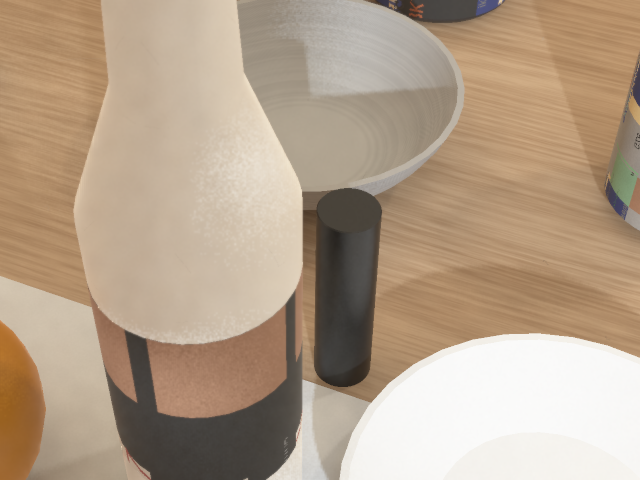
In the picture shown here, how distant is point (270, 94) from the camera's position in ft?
1.744

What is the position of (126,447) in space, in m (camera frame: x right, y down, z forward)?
(-0.060, 0.065, 0.336)

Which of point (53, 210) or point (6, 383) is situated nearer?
point (6, 383)

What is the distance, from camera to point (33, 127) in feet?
1.708

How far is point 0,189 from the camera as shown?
490 mm

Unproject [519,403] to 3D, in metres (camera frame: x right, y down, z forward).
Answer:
(0.073, 0.060, 0.398)

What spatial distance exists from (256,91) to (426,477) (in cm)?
22.8

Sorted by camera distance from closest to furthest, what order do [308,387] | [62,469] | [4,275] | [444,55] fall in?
1. [62,469]
2. [308,387]
3. [4,275]
4. [444,55]

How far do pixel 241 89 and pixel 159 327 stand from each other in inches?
2.59

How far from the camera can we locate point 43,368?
0.418m

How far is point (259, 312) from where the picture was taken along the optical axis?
0.925 feet

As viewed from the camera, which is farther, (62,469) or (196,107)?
(62,469)

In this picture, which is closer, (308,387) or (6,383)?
(6,383)

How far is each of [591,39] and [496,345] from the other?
0.795 ft

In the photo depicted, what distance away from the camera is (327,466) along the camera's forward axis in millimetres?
389

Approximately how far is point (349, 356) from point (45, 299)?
132mm

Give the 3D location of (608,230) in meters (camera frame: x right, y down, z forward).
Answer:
(0.127, -0.004, 0.476)

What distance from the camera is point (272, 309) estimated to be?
28.6 centimetres

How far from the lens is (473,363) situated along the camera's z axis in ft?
1.311

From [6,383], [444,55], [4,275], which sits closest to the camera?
[6,383]

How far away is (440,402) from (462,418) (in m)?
0.010

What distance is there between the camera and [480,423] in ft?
1.293

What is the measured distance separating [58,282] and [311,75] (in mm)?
167
